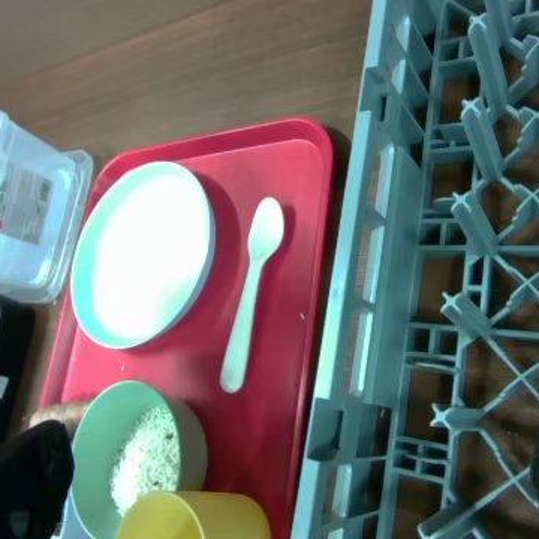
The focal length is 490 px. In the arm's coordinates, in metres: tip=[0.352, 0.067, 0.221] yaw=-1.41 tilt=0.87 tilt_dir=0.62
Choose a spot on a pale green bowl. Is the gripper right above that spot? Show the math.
Pale green bowl: at (125, 402)
Where the gripper would land: (481, 439)
Error right in the picture ≈ -0.276 m
Error up in the picture ≈ 0.026 m
Picture right, in the arm's axes = (cos(yaw), sin(yaw)) = (cos(-1.41), sin(-1.41)) = (0.160, -0.987)
Picture up, in the arm's axes = (-sin(yaw), cos(yaw)) = (0.987, 0.160)
Move = error right · picture right + error up · picture up = -0.276 · (0.160, -0.987) + 0.026 · (0.987, 0.160) = (-0.018, 0.277) m
Target = tip + move = (0.352, 0.067) + (-0.018, 0.277) = (0.334, 0.344) m
Distance to move = √((-0.018)² + 0.277²) = 0.278 m
Lined up (within 0.02 m)? 0.278 ≥ 0.02, so no
